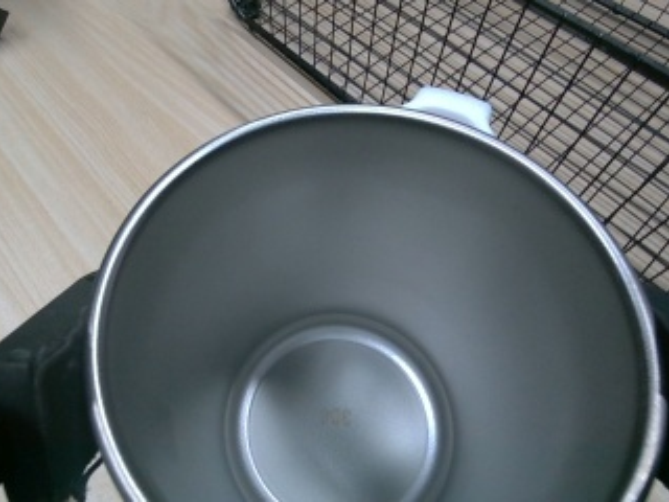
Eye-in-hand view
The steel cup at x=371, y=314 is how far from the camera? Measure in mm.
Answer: Approximately 103 millimetres.
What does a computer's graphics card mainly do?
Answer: Draws images for the screen
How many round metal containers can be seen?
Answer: One
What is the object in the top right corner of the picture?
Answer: A black wire basket
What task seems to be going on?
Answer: The gripper seems to be picking up or moving a metal cup near a wire basket.
